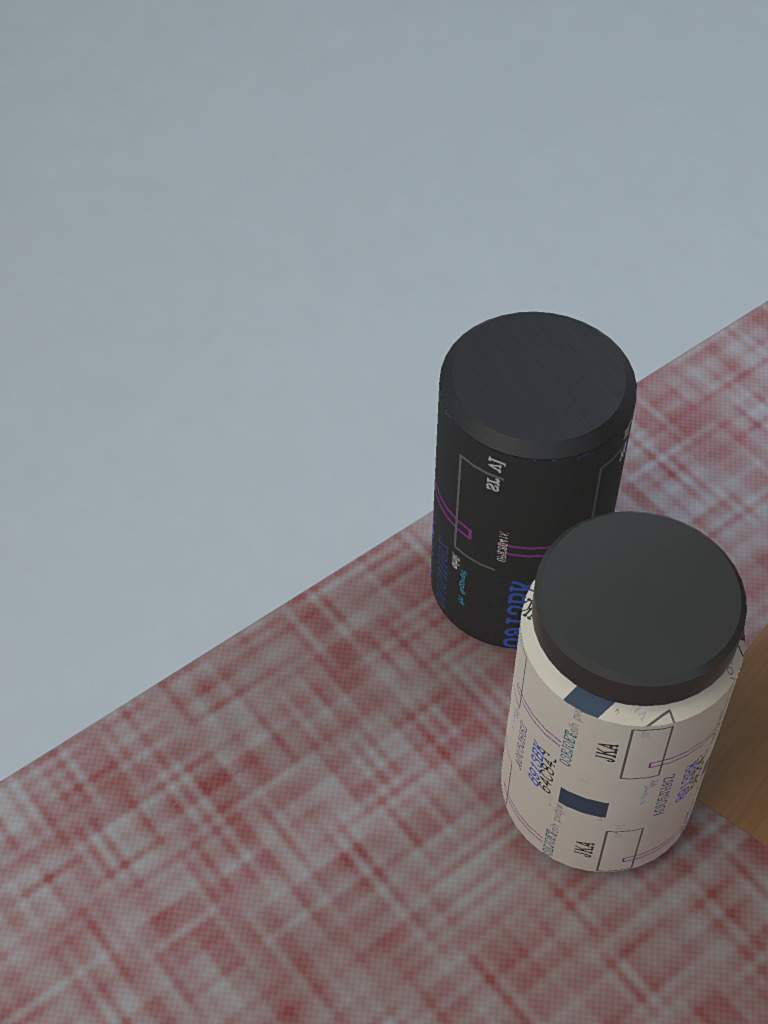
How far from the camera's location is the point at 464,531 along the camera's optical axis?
0.567m

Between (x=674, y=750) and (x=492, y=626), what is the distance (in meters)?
0.126

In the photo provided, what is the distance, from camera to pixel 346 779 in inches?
22.89

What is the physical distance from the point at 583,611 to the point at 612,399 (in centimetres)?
8.9

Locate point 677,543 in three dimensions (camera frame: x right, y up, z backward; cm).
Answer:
(8.9, -1.0, -48.8)

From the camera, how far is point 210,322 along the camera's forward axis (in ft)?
6.621

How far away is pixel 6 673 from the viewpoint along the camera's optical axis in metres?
1.708

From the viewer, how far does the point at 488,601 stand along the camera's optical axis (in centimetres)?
59.0

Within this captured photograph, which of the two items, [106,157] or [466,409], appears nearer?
[466,409]

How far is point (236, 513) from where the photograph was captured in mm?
1837

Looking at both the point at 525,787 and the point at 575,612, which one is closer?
the point at 575,612

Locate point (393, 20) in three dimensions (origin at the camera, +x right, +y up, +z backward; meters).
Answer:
(0.014, 0.730, -2.392)

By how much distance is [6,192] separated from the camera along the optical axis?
2162 mm

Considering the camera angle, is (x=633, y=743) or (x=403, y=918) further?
(x=403, y=918)

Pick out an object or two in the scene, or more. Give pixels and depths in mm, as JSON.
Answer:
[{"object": "can", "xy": [521, 458], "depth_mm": 520}]

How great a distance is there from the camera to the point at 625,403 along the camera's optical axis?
0.530 meters

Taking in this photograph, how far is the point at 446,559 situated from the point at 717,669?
14.8 centimetres

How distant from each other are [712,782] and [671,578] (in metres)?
0.131
